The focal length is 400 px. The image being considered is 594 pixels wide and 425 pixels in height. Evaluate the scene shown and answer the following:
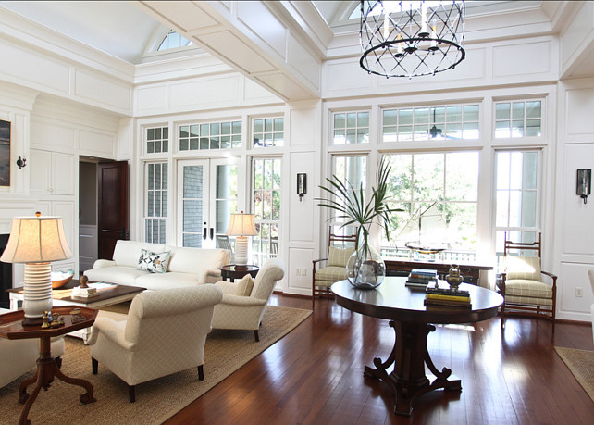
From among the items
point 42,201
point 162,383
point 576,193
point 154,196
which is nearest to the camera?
point 162,383

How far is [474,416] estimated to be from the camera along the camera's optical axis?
8.46 feet

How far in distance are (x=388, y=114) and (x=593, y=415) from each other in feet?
13.9

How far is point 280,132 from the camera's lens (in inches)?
248

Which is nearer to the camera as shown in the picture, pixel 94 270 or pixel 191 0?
pixel 191 0

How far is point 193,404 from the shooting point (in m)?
2.69

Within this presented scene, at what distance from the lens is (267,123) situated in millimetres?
6410

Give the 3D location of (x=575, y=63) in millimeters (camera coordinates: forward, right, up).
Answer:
(4363, 3052, 1630)

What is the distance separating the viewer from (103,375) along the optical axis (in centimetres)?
309

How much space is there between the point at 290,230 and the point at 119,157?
359cm

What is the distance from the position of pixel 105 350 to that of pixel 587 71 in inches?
225

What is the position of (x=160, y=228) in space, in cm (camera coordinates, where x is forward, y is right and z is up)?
(712, -244, -28)

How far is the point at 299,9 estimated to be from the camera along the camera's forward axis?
4691 millimetres

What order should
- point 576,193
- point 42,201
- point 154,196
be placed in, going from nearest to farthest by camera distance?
point 576,193
point 42,201
point 154,196

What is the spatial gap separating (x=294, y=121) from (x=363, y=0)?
3.17m

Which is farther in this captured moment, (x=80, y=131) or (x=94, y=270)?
(x=80, y=131)

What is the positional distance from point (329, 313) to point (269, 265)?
1535mm

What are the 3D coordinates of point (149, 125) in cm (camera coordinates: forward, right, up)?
(720, -267, 157)

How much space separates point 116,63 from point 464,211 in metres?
6.00

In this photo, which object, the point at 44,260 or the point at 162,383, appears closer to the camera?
the point at 44,260

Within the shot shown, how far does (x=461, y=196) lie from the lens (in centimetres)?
542

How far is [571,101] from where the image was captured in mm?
4871

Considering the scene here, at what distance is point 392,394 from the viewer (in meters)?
2.85
